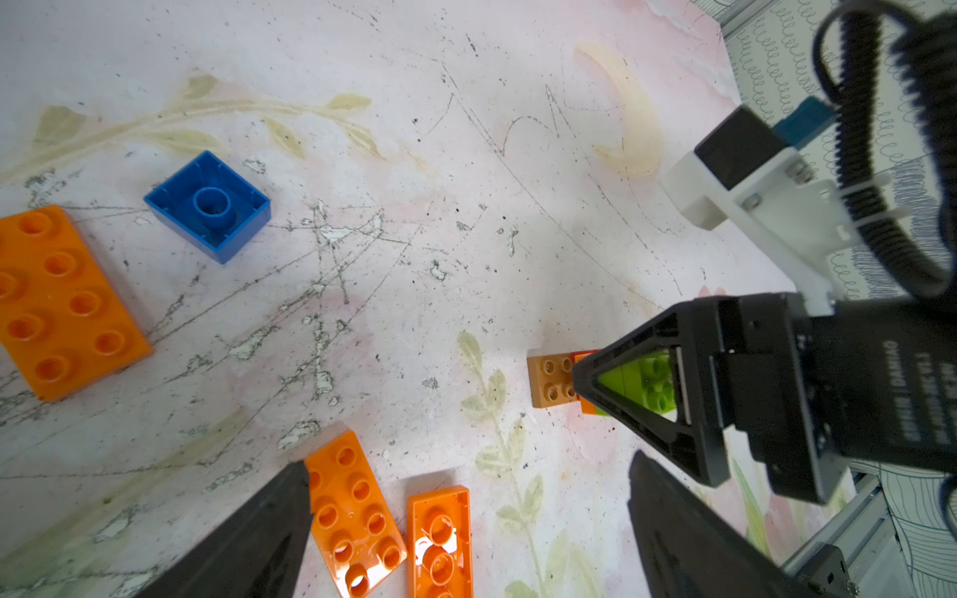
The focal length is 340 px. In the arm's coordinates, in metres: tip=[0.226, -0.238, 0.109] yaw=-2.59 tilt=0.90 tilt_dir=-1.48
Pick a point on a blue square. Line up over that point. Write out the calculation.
Blue square: pixel (204, 202)
Where the gripper would land: (382, 447)
Error right in the image ≈ -0.091 m
Error up in the image ≈ 0.100 m
Image right, in the arm's axes = (cos(yaw), sin(yaw)) = (cos(-2.59), sin(-2.59)) = (-0.852, -0.524)
Image up, in the arm's axes = (-sin(yaw), cos(yaw)) = (0.524, -0.852)
Move = error right × image right + error up × image up = -0.091 × (-0.852, -0.524) + 0.100 × (0.524, -0.852) = (0.130, -0.038) m
Target = tip + move = (0.226, -0.238) + (0.130, -0.038) = (0.356, -0.276) m
Length of the move = √(0.130² + (-0.038)²) = 0.135 m
Lined up already (within 0.02 m)? 0.135 ≥ 0.02, so no
